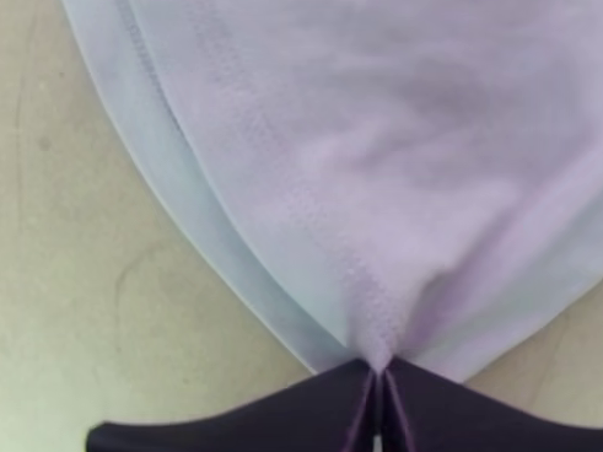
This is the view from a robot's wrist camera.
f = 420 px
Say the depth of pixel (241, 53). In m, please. 0.096 m
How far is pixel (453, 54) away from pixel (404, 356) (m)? 0.082 m
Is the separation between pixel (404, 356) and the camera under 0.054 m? nope
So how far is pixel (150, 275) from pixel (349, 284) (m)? 0.049 m
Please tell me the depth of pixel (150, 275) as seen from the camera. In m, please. 0.097 m
